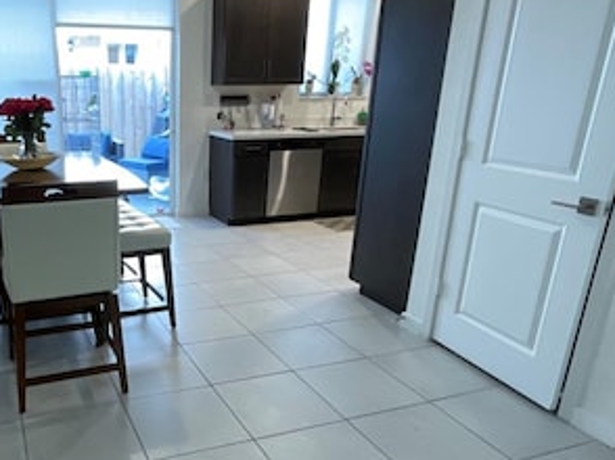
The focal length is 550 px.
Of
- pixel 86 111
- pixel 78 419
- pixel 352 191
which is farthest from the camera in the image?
pixel 86 111

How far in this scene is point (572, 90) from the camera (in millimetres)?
2444

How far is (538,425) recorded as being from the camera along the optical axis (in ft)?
8.21

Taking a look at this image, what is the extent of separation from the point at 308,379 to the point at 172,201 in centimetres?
327

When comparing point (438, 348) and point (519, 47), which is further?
point (438, 348)

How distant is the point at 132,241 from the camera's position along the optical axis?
266 centimetres

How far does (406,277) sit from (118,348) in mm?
1763

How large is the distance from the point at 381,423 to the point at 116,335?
3.85ft

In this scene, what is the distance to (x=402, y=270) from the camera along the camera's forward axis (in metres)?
3.41

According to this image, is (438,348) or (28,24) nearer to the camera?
(438,348)

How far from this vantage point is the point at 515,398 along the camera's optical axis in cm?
269

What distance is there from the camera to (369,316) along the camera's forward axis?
3.43m

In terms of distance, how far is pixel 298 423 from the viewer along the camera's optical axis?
2.27 meters

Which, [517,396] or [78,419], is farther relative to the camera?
[517,396]

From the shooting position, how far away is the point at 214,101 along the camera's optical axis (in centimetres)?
538

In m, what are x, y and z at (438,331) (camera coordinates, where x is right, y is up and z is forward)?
(0.63, -0.55, 3.13)

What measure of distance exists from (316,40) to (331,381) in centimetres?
431

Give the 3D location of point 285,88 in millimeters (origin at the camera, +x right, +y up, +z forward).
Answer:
(-295, 1395, 5789)

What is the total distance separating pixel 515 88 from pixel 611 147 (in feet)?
1.58

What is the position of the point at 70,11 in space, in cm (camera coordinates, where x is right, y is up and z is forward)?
(-211, 194, 468)

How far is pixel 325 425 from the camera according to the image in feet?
7.50

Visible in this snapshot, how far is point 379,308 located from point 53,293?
6.83 feet

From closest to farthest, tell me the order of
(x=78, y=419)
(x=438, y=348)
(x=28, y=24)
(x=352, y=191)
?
(x=78, y=419), (x=438, y=348), (x=28, y=24), (x=352, y=191)
